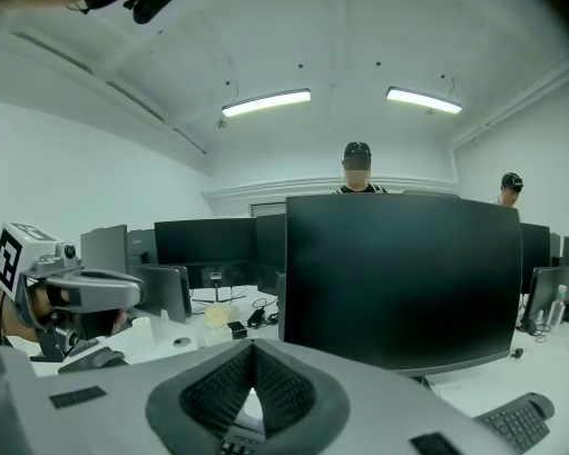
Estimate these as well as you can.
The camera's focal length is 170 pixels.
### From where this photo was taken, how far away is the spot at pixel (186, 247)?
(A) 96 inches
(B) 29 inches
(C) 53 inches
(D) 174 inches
B

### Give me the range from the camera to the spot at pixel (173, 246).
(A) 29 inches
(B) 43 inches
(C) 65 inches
A

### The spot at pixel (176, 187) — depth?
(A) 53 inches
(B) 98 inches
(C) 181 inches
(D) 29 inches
B

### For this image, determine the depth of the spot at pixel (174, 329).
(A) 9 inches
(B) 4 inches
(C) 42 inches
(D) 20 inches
D

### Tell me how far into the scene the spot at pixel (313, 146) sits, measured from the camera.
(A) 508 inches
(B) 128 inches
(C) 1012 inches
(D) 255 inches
B

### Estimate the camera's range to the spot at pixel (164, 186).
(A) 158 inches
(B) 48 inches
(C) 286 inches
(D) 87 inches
D

